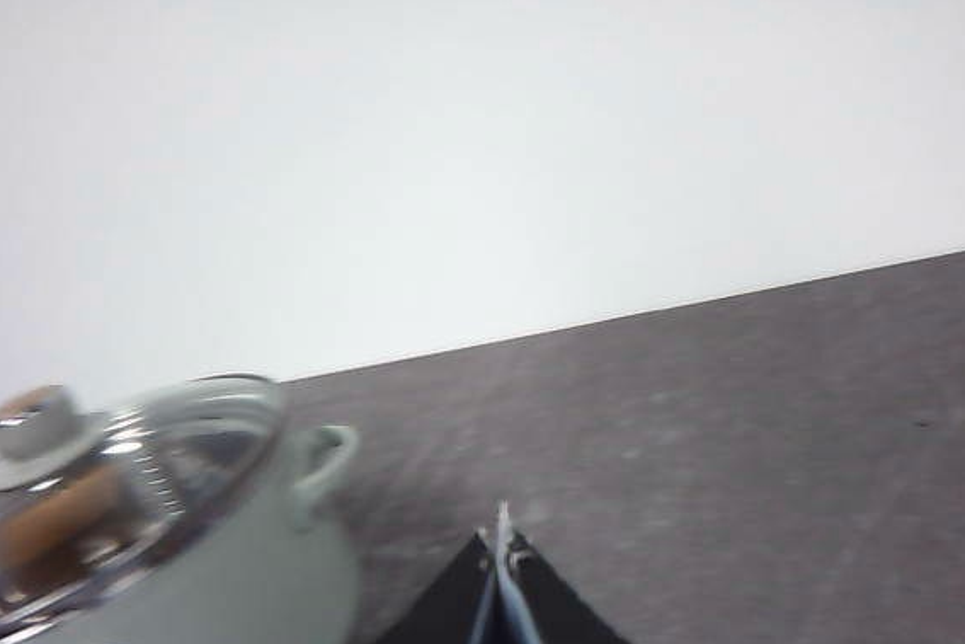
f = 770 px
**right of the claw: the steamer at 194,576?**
No.

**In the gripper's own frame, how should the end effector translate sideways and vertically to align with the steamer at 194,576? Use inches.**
Left 5.4 inches, down 5.0 inches.

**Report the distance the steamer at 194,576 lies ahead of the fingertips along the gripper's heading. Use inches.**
7.1 inches.

